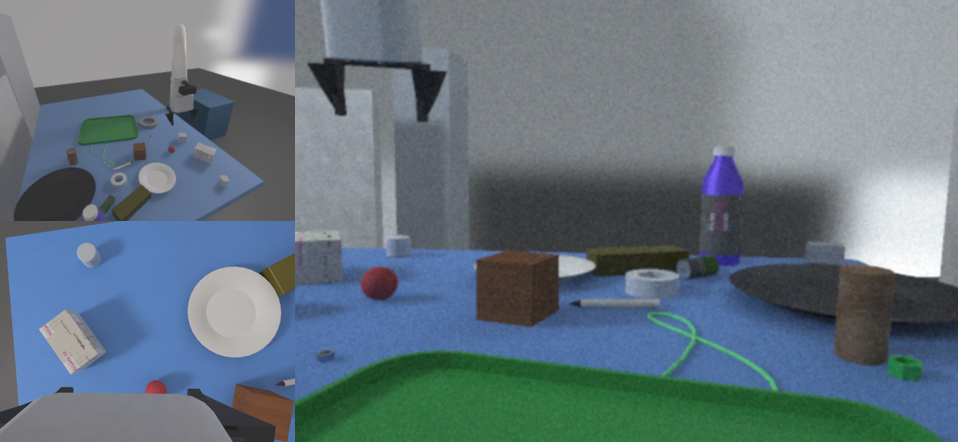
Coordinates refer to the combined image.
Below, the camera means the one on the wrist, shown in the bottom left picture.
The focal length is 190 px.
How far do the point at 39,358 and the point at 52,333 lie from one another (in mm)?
79

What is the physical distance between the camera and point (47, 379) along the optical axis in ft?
1.062

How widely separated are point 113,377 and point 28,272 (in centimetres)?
23.5

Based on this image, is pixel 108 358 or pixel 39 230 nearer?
pixel 108 358

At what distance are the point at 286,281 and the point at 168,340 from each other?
19.5 centimetres

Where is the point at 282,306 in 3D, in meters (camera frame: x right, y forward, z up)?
(0.218, 0.312, 0.040)

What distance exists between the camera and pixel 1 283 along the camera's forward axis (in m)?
1.282

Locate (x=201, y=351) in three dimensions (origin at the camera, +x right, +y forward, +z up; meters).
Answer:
(0.088, 0.314, -0.033)

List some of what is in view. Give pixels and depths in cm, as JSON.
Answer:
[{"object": "box", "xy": [72, 340], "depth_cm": 27.6}, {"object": "block", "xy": [265, 408], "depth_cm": 25.4}, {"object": "plate", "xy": [234, 312], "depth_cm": 31.2}, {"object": "cylinder", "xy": [88, 255], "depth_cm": 30.4}, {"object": "ball", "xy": [155, 387], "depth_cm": 28.4}]

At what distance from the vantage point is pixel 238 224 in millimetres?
323

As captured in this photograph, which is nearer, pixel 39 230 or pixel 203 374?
pixel 203 374

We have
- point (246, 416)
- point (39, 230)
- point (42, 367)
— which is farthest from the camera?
point (39, 230)

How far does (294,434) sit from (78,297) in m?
0.411

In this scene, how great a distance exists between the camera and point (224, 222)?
32.4 cm

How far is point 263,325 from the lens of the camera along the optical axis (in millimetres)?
302

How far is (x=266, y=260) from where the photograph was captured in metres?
0.318

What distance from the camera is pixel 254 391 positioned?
0.268m

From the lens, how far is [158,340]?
319mm
